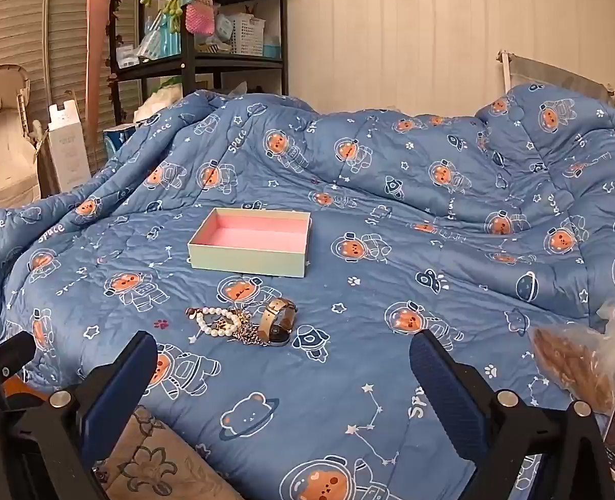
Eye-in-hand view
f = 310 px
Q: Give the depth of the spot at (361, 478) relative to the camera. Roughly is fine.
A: 23 centimetres
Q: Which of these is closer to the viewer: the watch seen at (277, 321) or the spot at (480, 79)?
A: the watch seen at (277, 321)
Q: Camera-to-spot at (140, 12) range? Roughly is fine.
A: 149 centimetres
